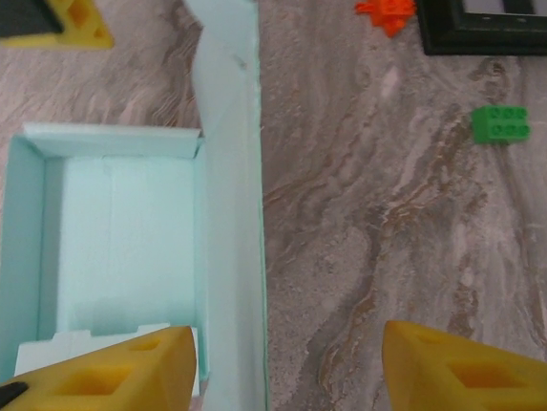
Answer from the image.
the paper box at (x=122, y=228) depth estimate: 25.9 cm
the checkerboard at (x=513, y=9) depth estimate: 32.4 cm
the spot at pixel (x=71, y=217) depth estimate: 25.2 cm
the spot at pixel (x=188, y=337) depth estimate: 9.0 cm
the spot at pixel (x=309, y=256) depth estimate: 29.2 cm
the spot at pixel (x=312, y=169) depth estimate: 30.2 cm
